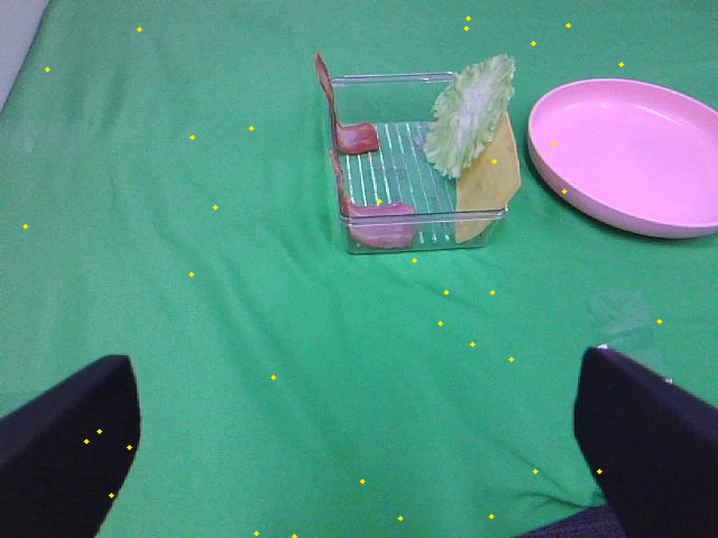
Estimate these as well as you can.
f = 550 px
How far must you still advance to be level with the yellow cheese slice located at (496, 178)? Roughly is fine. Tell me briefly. Approximately 33 centimeters.
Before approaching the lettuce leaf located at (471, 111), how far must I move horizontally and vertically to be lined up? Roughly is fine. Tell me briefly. Roughly 11 centimeters right and 1 centimeter up.
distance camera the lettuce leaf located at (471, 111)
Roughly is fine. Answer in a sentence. It's about 50 centimeters away.
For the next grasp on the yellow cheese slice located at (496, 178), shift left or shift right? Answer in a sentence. The answer is right.
